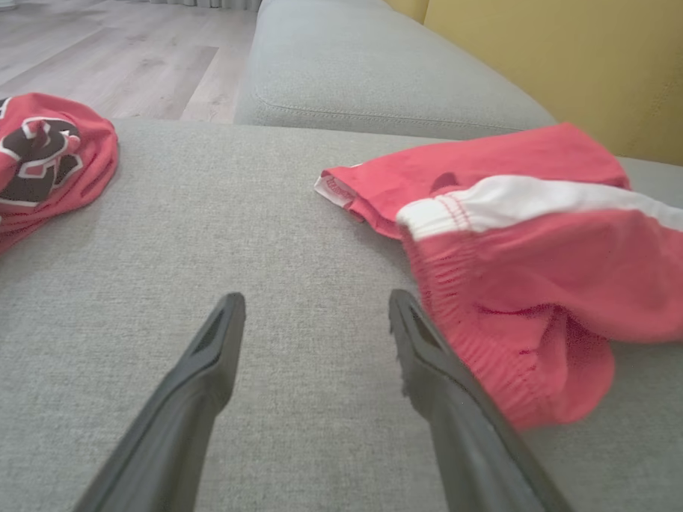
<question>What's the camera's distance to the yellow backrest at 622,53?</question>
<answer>about 0.600 metres</answer>
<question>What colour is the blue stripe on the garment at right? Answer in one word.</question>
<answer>white</answer>
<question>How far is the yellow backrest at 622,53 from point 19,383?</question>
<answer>about 0.830 metres</answer>
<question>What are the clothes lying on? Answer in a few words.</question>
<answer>on a grey sofa seat</answer>
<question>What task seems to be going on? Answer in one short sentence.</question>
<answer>A gripper seems to be picking up clothes from a sofa.</answer>
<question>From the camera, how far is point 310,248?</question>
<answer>about 0.221 metres</answer>
